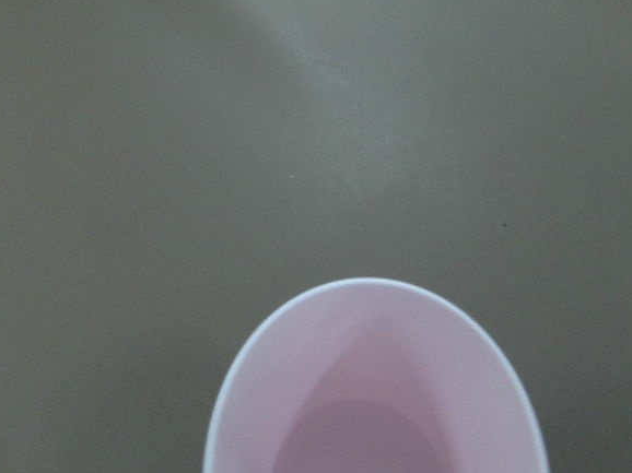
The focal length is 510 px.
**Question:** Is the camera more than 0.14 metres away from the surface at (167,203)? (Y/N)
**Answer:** Y.

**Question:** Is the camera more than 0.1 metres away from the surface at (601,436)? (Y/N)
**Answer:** Y.

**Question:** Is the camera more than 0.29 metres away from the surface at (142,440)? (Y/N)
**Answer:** N.

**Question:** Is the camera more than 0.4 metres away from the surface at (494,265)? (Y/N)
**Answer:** N.

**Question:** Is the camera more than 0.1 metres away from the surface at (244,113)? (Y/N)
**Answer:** Y.

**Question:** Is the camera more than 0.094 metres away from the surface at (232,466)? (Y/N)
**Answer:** Y.

